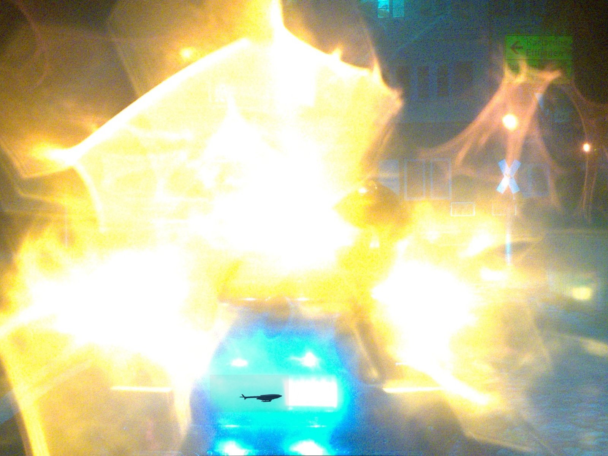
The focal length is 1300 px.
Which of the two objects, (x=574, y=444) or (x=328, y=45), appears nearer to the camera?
(x=574, y=444)

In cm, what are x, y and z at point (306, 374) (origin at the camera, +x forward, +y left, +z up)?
(572, -1, -64)

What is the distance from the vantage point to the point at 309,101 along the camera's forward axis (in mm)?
50657

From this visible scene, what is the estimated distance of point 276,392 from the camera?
5.65m

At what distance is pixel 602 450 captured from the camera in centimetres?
721

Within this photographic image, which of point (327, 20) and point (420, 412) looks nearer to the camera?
point (420, 412)

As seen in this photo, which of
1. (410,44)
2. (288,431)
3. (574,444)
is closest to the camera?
(288,431)

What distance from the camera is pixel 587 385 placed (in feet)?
31.4

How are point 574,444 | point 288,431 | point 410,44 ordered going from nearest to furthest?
point 288,431, point 574,444, point 410,44

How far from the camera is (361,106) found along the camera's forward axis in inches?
1974

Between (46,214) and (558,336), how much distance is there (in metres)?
40.2

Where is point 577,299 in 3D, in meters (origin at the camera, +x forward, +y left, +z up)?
(16.77, -3.51, -0.91)

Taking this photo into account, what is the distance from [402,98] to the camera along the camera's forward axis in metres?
49.9

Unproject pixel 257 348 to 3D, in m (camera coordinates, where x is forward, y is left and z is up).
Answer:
(5.67, 0.20, -0.52)

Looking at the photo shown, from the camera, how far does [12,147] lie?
2019 inches

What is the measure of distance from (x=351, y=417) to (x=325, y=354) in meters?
0.29

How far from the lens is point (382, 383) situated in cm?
571

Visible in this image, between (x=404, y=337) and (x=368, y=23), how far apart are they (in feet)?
148

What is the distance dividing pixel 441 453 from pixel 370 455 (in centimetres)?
32

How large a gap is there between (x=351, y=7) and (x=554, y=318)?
37.0 m

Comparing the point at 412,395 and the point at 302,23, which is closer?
the point at 412,395

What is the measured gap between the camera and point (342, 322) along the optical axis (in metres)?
5.70

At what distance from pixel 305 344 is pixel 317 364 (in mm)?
111
